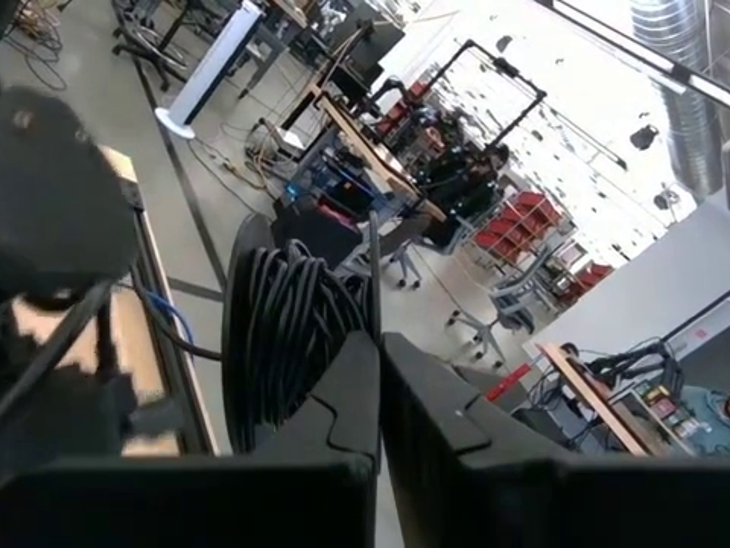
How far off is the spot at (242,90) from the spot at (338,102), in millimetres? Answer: 1180 mm
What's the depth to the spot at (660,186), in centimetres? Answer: 447.2 cm
